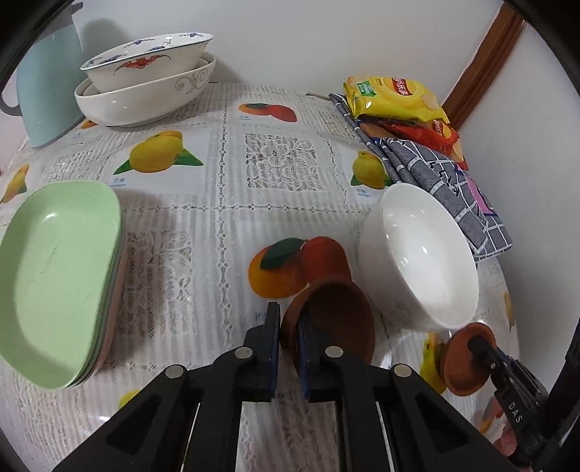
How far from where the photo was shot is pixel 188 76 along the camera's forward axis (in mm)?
160

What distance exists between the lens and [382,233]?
120 millimetres

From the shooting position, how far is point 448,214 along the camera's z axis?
167mm

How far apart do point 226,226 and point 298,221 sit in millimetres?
59

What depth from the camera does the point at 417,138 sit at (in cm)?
31.6

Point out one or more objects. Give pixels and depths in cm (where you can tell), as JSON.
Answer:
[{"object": "large white bowl", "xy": [421, 254], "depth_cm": 18.1}, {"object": "small brown clay dish", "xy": [335, 323], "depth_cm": 12.7}, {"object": "pale blue kettle", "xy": [47, 98]}]

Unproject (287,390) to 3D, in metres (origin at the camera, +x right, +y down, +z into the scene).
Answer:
(0.001, 0.088, 0.124)

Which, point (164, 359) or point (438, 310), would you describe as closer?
point (164, 359)

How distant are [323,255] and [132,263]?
0.145 metres

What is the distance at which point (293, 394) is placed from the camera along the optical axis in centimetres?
12.3

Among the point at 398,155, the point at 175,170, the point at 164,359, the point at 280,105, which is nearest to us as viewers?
the point at 164,359

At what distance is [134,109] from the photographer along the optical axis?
6.08 inches

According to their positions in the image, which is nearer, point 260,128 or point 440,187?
point 440,187

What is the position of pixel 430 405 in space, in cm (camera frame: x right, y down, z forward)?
(4.3, 4.6, 4.5)

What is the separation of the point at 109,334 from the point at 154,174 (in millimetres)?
140

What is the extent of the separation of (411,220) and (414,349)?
0.115 metres

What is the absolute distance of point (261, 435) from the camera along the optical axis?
0.341 ft

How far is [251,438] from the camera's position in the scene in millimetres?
102
